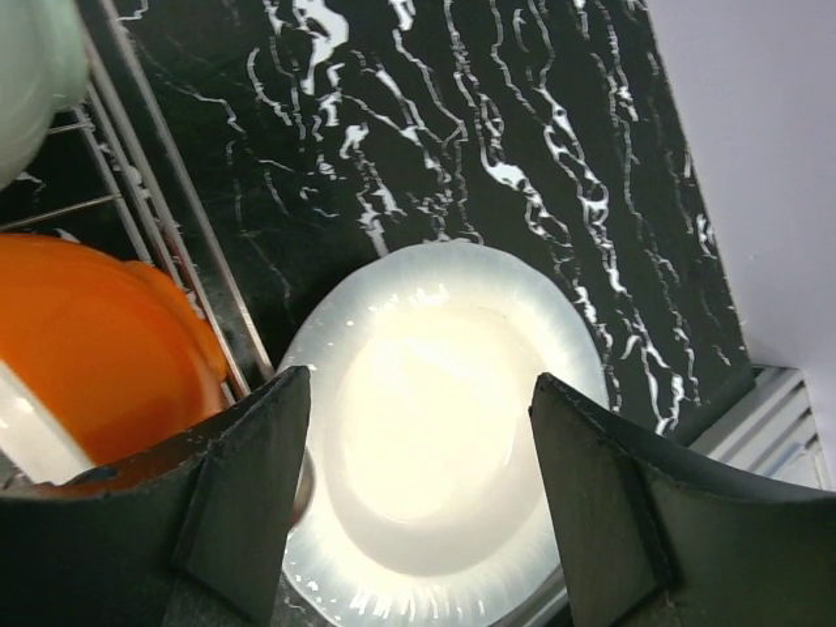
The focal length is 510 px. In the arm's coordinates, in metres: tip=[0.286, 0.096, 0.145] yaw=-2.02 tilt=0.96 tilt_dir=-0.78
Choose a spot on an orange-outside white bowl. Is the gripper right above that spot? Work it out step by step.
Orange-outside white bowl: pixel (92, 340)
Where the gripper would land: (331, 365)
Offset right in the image ≈ -0.083 m
Offset up in the image ≈ 0.014 m
Image right, in the arm's axes = (cos(yaw), sin(yaw)) = (cos(-2.02), sin(-2.02)) = (-0.434, -0.901)
Image up, in the arm's axes = (-sin(yaw), cos(yaw)) = (0.901, -0.434)
Move = offset right · image right + offset up · image up = -0.083 · (-0.434, -0.901) + 0.014 · (0.901, -0.434) = (0.049, 0.069) m
Goal = tip + move = (0.286, 0.096) + (0.049, 0.069) = (0.335, 0.165) m
Length of the move = √(0.049² + 0.069²) = 0.085 m
Lined up (within 0.02 m)? 0.085 ≥ 0.02, so no
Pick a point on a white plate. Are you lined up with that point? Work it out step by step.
White plate: pixel (444, 433)
Where the gripper would land: (331, 365)
Offset right in the image ≈ 0.076 m
Offset up in the image ≈ -0.044 m
Image right, in the arm's axes = (cos(yaw), sin(yaw)) = (cos(-2.02), sin(-2.02)) = (-0.434, -0.901)
Image up, in the arm's axes = (-sin(yaw), cos(yaw)) = (0.901, -0.434)
Move = offset right · image right + offset up · image up = 0.076 · (-0.434, -0.901) + (-0.044) · (0.901, -0.434) = (-0.073, -0.049) m
Goal = tip + move = (0.286, 0.096) + (-0.073, -0.049) = (0.213, 0.047) m
Length of the move = √((-0.073)² + (-0.049)²) = 0.088 m
Lined up (within 0.02 m)? 0.088 ≥ 0.02, so no
